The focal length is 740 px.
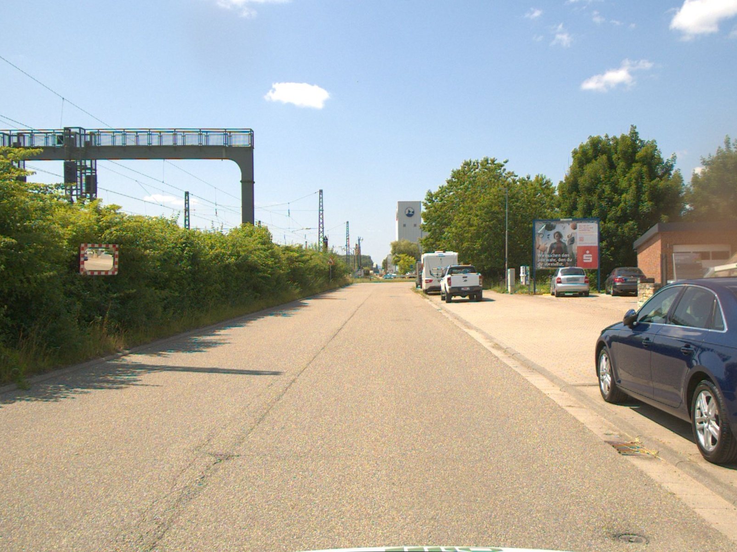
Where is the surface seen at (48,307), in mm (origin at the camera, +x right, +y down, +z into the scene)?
(-4933, 455, 11717)

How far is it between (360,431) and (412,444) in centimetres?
66

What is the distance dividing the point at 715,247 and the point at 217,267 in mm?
24623

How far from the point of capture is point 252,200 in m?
44.6

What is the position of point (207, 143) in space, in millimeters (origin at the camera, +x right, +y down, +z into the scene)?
(-9551, -7548, 44831)

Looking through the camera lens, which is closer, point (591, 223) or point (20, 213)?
point (20, 213)

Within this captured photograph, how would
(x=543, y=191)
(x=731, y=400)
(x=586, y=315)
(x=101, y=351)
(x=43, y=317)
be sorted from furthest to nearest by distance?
(x=543, y=191) → (x=586, y=315) → (x=101, y=351) → (x=43, y=317) → (x=731, y=400)

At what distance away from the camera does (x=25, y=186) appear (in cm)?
1072

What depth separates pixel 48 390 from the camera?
957 cm

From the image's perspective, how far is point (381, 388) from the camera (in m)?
9.71

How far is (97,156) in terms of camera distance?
147ft

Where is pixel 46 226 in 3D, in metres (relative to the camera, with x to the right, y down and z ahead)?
(-4.68, -0.69, 11.05)

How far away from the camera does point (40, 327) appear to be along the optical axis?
11.4 metres

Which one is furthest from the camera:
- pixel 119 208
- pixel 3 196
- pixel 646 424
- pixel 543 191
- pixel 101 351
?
pixel 543 191

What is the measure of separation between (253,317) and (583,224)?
81.0ft

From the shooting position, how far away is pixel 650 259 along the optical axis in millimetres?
38152

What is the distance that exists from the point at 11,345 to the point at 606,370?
8.03 m

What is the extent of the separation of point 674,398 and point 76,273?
11337 millimetres

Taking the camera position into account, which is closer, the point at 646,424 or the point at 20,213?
the point at 646,424

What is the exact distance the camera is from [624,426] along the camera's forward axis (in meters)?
7.49

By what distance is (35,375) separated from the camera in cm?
1033

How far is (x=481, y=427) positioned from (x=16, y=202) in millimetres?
6836

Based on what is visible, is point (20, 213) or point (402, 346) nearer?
point (20, 213)
